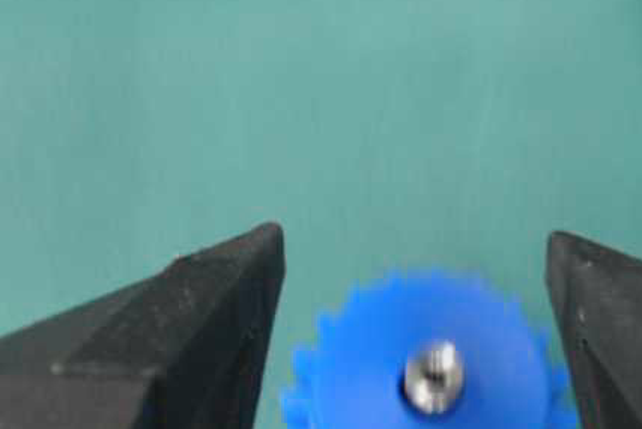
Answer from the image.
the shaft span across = 0.5 inches
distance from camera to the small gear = 7.7 inches
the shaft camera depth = 7.7 inches
